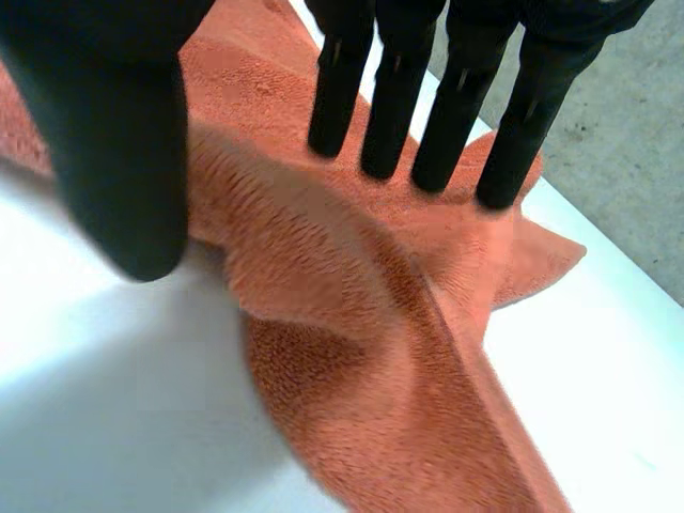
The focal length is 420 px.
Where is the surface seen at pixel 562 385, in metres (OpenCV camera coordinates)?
(0.139, 0.082, 0.259)

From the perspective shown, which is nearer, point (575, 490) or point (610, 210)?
point (575, 490)

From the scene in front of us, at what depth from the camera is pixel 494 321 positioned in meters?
0.270

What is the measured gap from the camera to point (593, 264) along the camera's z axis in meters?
0.447

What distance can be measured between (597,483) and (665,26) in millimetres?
504

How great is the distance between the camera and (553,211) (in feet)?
1.673

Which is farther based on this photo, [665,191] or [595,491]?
[665,191]

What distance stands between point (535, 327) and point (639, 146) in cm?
37.5

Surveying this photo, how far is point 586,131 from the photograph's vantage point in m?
0.546

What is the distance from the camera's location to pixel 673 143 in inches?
19.55

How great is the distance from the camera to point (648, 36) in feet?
1.566

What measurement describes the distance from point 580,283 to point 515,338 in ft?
0.546

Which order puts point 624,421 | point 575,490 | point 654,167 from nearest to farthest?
point 575,490 < point 624,421 < point 654,167

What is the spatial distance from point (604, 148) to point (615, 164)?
0.025 meters

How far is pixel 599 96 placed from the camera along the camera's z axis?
20.69 inches

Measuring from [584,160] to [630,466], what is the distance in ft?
1.419

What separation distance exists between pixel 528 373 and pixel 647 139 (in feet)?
1.395

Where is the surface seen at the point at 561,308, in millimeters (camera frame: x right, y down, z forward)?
(176, 44, 330)

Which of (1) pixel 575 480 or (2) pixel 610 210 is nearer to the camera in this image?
(1) pixel 575 480

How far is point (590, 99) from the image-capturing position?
1.747 ft

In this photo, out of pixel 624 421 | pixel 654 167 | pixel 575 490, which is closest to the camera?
pixel 575 490

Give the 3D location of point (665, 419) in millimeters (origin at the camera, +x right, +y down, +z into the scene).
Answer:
(233, 119, 297)

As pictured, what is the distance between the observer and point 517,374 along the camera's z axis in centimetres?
24.5
